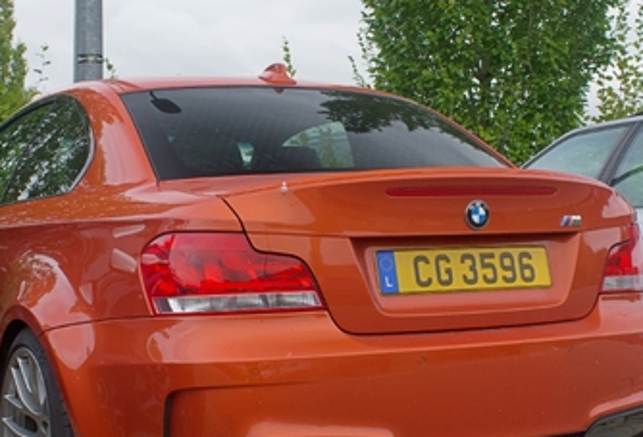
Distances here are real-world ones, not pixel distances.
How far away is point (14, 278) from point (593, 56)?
12.9m

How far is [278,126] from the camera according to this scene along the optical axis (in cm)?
400

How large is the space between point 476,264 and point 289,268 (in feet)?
1.88

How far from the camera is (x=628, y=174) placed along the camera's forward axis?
20.5 feet

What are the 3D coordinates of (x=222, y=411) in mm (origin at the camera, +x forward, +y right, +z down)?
(3150, -257, 498)

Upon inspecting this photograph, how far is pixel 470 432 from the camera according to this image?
3321 millimetres

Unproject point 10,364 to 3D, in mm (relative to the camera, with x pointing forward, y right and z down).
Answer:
(4000, -1025, 482)

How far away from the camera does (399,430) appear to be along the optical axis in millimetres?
3229

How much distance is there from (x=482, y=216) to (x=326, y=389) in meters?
0.69

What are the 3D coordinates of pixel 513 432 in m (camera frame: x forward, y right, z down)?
(3.39, 0.53, 0.59)

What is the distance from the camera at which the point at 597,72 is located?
16.1m

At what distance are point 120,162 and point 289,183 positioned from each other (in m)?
0.73

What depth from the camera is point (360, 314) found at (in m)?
3.27

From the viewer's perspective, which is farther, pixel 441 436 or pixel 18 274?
pixel 18 274

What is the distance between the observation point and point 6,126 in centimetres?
517

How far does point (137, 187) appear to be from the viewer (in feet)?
11.8

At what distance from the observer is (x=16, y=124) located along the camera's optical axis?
5063mm

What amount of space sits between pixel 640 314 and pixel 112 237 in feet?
5.38

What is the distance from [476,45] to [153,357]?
36.5ft
